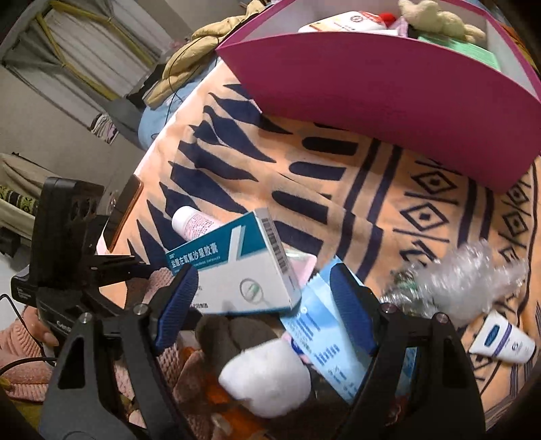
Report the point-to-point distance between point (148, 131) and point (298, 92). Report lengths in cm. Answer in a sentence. The straight-line distance between point (148, 131) and point (298, 92) is 81.6 cm.
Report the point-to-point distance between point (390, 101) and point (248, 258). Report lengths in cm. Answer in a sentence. The straight-line distance between point (390, 101) and point (248, 258) is 14.9 cm.
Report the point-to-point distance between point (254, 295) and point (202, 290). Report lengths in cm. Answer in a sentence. The straight-line distance between point (254, 295) and point (202, 290) is 5.4 cm.
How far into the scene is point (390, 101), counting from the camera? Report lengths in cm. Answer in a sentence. The depth of point (390, 101) is 11.4 cm.
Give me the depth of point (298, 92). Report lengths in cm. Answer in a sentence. Point (298, 92) has a depth from the camera of 16.9 cm.
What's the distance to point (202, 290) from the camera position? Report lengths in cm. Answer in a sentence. The distance from the camera to point (202, 290) is 15.8 cm.
